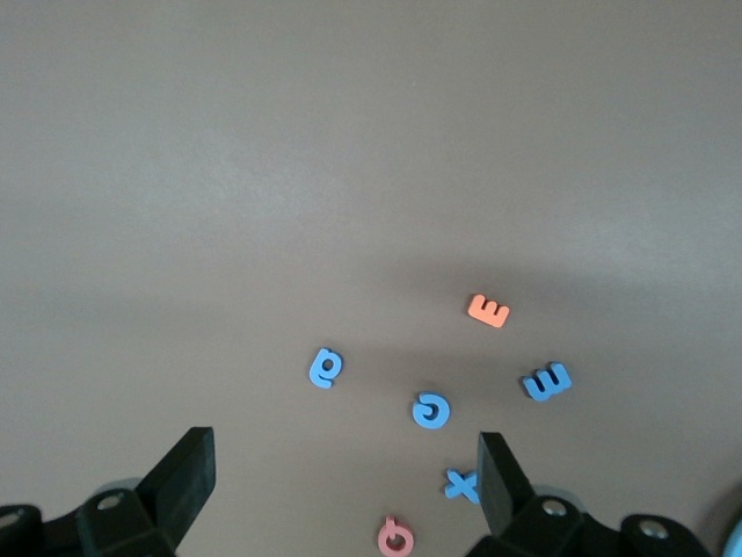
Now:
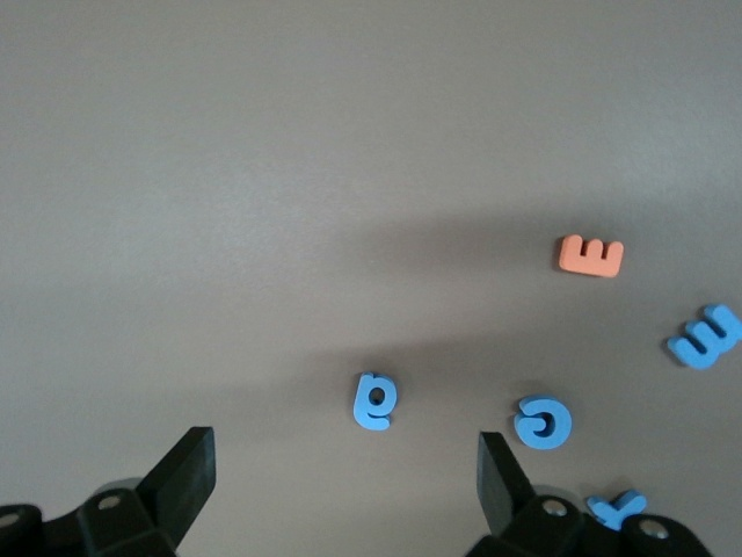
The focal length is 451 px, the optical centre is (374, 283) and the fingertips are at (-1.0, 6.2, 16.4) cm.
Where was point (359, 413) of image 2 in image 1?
[313, 373]
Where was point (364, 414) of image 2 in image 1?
[316, 375]
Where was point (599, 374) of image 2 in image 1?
[475, 388]
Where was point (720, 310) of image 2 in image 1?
[559, 366]
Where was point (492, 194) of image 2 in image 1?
[437, 254]
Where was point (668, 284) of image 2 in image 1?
[532, 342]
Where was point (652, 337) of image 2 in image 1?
[514, 373]
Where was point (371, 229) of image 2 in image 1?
[354, 255]
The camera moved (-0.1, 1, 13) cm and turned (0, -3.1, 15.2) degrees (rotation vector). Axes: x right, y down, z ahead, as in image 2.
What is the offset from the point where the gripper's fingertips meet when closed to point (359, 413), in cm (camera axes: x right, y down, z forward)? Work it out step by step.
Match in image 1: (313, 373)
Lens distortion: small
Without the rotation = (313, 373) rotated by (0, 3.1, -15.2) degrees = (363, 382)
Shift in y = 382 - 413 = -31 px
Pixels from centre = 382 - 283 = 99 px
Depth = (focal length × move down - pixels from centre × move ahead) / shift = (451 × 1 - 99 × 13) / (-31) = (451 - 1287) / (-31) = -836 / (-31) = 27.0 cm
Right of the camera = (x - centre x) × depth / focal length = (359 - 374) × 27.0 / 451 = -0.9 cm
Down from the camera = (y - centre y) × depth / focal length = (413 - 283) × 27.0 / 451 = 7.8 cm
From the fingertips = (right, down, depth) - fingertips = (-0.9, 7.8, 27.0) - (-1.0, 6.2, 16.4) = (0.1, 1.6, 10.6) cm
Between the fingers? no
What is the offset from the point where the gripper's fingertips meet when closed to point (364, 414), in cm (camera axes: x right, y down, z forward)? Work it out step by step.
Match in image 1: (316, 375)
Lens distortion: small
Without the rotation = (316, 375) rotated by (0, 3.1, -15.2) degrees = (366, 383)
Shift in y = 383 - 414 = -31 px
Pixels from centre = 383 - 283 = 100 px
Depth = (focal length × move down - pixels from centre × move ahead) / shift = (451 × 1 - 100 × 13) / (-31) = (451 - 1300) / (-31) = -849 / (-31) = 27.4 cm
Right of the camera = (x - centre x) × depth / focal length = (364 - 374) × 27.4 / 451 = -0.6 cm
Down from the camera = (y - centre y) × depth / focal length = (414 - 283) × 27.4 / 451 = 8.0 cm
From the fingertips = (right, down, depth) - fingertips = (-0.6, 8.0, 27.4) - (-1.0, 6.2, 16.4) = (0.4, 1.8, 11.0) cm
Between the fingers? no
